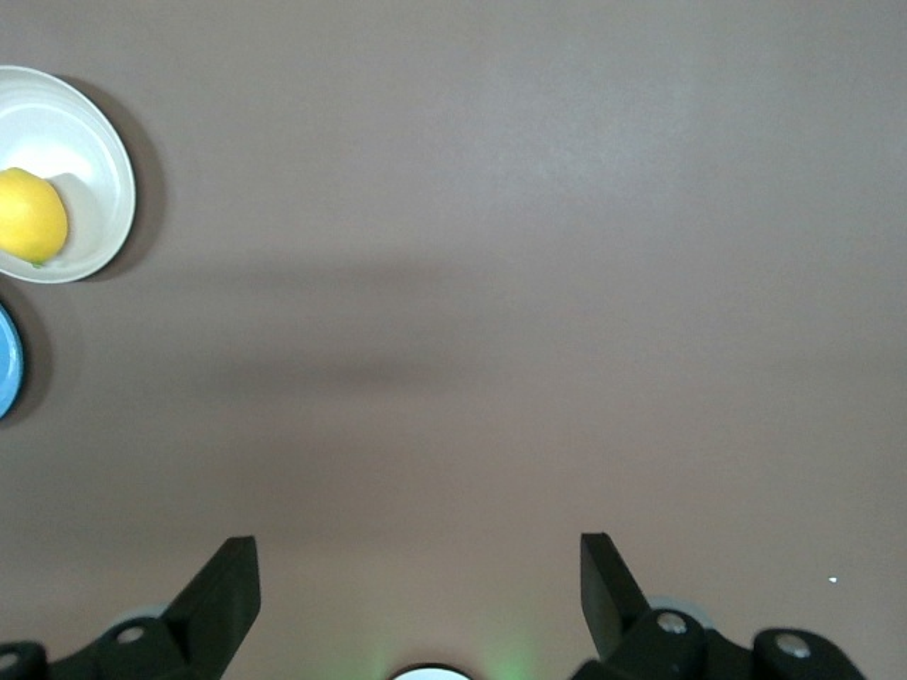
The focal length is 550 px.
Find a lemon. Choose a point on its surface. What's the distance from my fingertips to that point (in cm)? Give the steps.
Where the fingertips would meet: pixel (420, 541), depth ≈ 16.4 cm
Lemon: pixel (29, 213), depth ≈ 50.0 cm
Ahead = object depth - fingertip depth = 50.0 - 16.4 = 33.6 cm
Right of the fingertips ≈ -38.4 cm
Down from the fingertips ≈ -17.9 cm
Total distance = √(ahead² + right² + down²) = √(33.6² + (-38.4)² + (-17.9)²) = 54.1 cm
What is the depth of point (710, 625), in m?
0.666
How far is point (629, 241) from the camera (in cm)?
54.8
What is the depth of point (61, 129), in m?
0.528
